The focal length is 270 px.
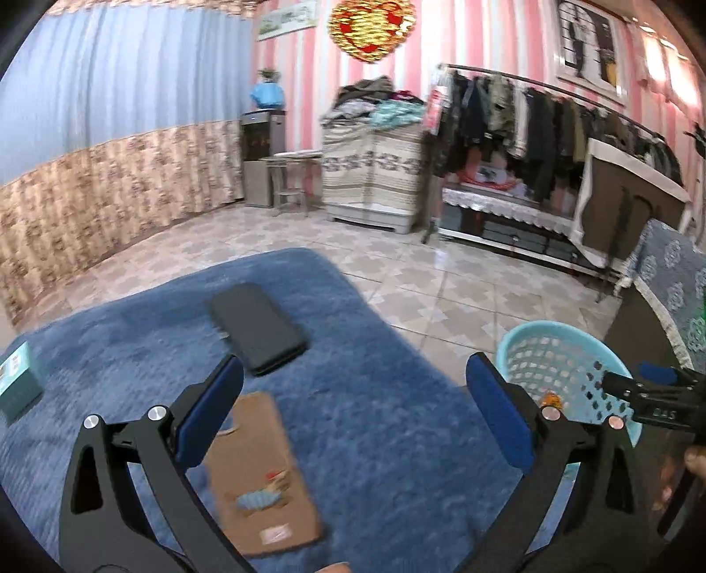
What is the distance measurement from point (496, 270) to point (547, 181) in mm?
708

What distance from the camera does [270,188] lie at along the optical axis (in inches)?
100.15

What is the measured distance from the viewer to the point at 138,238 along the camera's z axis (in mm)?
1872

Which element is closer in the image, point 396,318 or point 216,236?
point 396,318

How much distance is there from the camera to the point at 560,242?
1.586 metres

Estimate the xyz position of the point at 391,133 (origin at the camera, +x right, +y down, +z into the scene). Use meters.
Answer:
(0.269, -1.026, 1.695)

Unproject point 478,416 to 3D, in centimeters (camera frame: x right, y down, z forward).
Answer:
(12.2, 13.2, 22.2)

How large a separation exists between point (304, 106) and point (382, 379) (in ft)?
9.164

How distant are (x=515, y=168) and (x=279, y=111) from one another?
2.244 m

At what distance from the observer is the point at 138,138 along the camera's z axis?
152.1 centimetres

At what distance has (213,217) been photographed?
2357 millimetres

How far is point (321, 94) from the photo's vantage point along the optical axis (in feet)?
7.133

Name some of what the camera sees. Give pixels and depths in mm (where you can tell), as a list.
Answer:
- black phone (258, 326): 305 mm
- brown phone case (260, 481): 159 mm
- big fuzzy blue rug (362, 397): 244 mm
- small teal box (18, 379)
- cloth-covered cabinet (375, 172): 1881 mm

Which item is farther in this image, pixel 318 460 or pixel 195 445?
pixel 318 460

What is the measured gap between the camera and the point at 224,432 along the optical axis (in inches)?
7.45

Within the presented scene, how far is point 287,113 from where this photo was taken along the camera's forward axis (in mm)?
2389

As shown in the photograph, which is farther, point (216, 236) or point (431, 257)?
point (216, 236)

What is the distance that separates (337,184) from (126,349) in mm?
1987
